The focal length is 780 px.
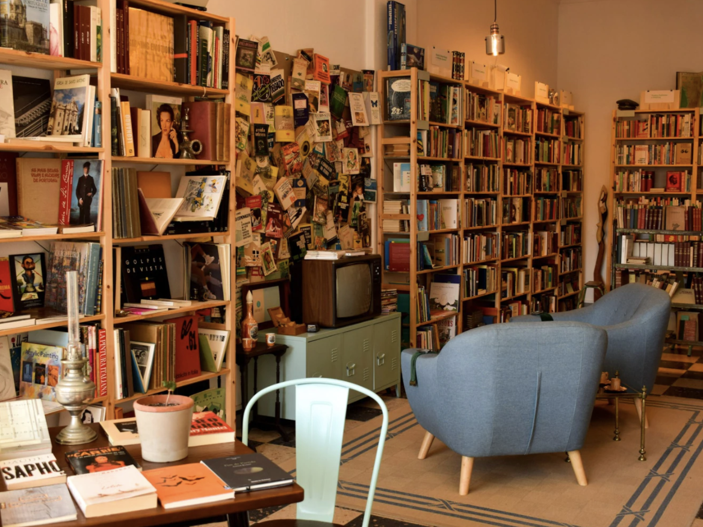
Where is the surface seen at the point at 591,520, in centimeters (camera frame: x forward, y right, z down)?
(352, 108, 115)

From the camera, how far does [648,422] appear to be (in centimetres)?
515

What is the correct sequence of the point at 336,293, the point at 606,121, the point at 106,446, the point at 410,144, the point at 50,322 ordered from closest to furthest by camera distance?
the point at 106,446 → the point at 50,322 → the point at 336,293 → the point at 410,144 → the point at 606,121

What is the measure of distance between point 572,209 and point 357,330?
17.1 feet

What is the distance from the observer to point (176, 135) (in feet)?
12.9

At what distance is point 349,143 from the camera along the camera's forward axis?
5.72 meters

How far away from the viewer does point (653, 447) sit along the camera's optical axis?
4.61 m

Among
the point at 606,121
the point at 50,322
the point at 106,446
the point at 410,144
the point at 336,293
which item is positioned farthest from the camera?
the point at 606,121

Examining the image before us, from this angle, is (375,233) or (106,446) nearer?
(106,446)

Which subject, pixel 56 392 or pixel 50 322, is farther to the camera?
pixel 50 322

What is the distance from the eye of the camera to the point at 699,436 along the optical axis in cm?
484

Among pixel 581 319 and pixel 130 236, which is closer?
pixel 130 236

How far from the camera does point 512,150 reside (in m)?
7.70

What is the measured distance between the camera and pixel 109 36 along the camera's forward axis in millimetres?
3370

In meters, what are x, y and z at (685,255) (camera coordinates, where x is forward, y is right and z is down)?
(7.45, 3.18, -0.07)

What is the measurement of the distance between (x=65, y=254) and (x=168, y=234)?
538mm

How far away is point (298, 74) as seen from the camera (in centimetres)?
505

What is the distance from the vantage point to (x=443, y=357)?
150 inches

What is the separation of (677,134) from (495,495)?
6.26 m

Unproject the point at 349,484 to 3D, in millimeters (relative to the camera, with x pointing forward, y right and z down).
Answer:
(3959, -11, 1121)

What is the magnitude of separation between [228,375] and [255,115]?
5.15 ft

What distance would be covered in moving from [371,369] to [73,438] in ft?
11.1

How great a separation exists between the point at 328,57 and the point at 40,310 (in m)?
2.88
